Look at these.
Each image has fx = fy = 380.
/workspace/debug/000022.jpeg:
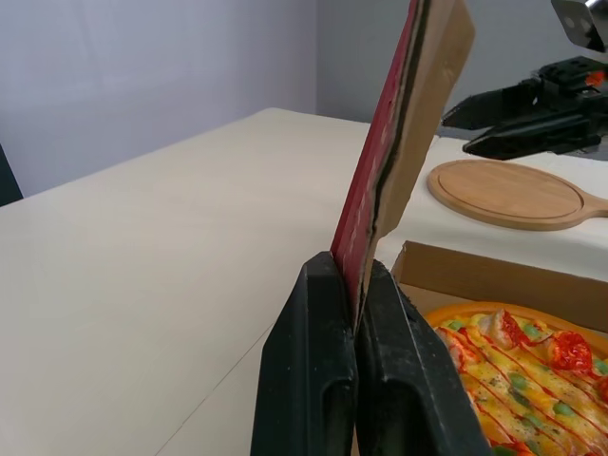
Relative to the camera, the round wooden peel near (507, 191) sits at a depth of 50 cm.
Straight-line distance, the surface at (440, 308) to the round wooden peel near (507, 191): 29 cm.
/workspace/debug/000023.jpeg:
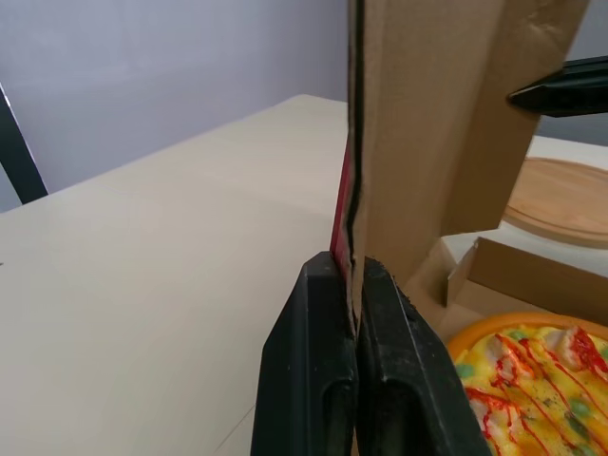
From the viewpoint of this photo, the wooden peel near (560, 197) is 43 cm away.
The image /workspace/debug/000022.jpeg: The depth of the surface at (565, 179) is 55 cm.
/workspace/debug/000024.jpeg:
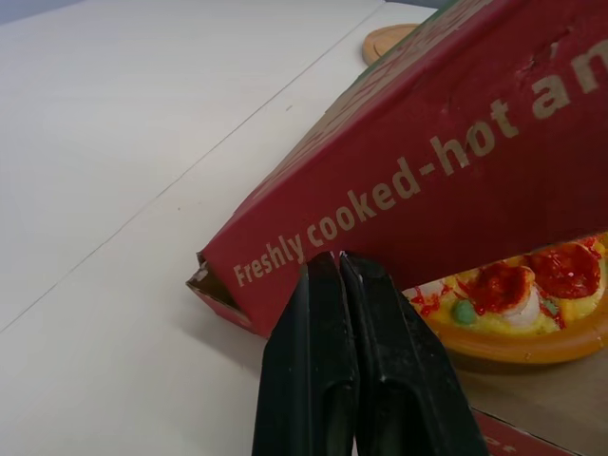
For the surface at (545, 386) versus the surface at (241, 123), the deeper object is the surface at (241, 123).
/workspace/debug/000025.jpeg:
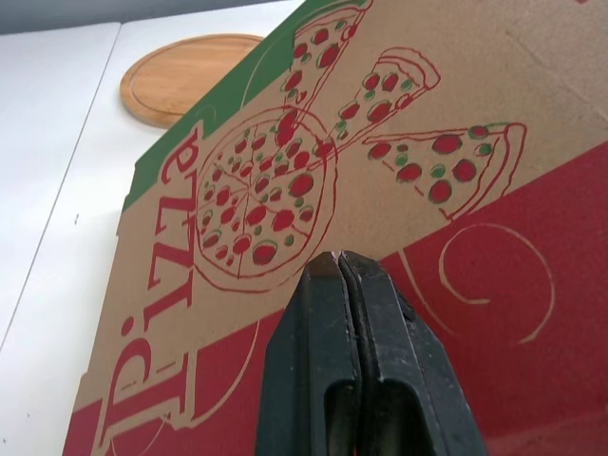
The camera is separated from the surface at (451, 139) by 10 cm.
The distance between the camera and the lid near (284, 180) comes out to 15 cm.
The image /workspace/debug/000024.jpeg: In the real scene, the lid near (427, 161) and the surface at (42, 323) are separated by 21 cm, point to point.
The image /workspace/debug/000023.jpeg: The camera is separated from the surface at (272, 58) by 81 cm.
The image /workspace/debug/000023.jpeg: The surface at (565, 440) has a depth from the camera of 19 cm.
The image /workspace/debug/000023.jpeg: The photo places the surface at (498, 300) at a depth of 29 cm.
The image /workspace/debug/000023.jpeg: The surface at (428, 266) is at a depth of 29 cm.
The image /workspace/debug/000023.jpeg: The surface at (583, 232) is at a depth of 37 cm.
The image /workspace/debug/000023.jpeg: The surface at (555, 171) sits 49 cm from the camera.
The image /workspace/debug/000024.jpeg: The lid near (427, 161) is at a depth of 8 cm.
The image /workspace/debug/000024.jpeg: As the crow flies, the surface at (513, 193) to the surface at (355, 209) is 4 cm.
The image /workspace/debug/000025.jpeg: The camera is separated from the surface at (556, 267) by 8 cm.
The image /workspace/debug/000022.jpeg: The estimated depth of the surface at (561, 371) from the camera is 23 cm.
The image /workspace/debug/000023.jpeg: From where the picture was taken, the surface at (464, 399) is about 6 cm away.
